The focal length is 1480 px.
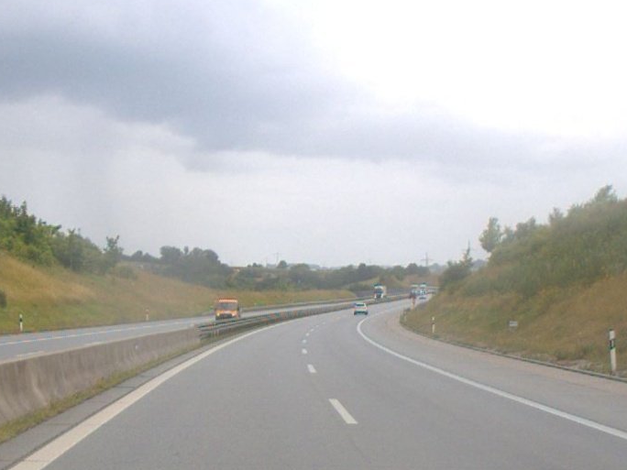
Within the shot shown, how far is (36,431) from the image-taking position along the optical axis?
18.7m

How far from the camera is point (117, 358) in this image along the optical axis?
34907 mm

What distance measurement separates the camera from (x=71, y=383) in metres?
26.1

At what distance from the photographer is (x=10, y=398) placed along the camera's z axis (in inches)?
794

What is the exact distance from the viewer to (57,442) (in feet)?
55.8

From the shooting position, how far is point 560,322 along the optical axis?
62.1m

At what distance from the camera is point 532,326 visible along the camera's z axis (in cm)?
6702

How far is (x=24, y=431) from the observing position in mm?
18477
